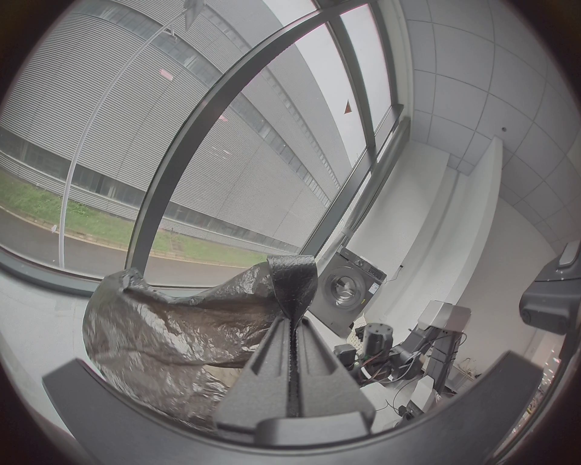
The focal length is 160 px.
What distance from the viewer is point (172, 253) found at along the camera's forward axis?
700 millimetres

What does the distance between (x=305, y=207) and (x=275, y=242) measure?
1.333 feet

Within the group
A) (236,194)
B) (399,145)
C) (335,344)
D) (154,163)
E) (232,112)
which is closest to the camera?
(154,163)

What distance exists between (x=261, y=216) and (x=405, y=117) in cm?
254.4

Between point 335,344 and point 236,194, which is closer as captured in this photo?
point 236,194

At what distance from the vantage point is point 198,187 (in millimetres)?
648

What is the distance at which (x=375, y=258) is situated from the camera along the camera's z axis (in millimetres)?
1863

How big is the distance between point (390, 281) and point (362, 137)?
1897 mm

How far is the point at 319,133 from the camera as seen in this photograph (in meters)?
1.003

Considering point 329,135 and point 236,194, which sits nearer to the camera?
point 236,194

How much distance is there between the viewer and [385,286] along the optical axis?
1.950 meters

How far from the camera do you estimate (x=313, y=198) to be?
4.561ft

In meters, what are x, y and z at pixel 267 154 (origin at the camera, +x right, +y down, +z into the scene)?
(-0.130, -0.442, 0.819)

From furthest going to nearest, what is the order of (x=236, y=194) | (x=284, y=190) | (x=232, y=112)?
(x=284, y=190), (x=236, y=194), (x=232, y=112)

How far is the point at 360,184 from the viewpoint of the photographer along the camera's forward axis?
1.625 m

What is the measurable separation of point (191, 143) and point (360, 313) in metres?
1.865

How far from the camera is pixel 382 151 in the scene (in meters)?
1.715

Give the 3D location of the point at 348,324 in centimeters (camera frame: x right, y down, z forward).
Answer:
(61.1, 97.1, 145.2)

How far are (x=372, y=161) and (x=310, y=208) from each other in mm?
982

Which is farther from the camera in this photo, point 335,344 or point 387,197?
point 387,197

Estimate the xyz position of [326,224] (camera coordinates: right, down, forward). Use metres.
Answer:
(0.395, -0.092, 1.674)

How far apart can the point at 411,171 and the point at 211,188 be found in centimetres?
253.7

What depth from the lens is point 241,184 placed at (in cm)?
80.9
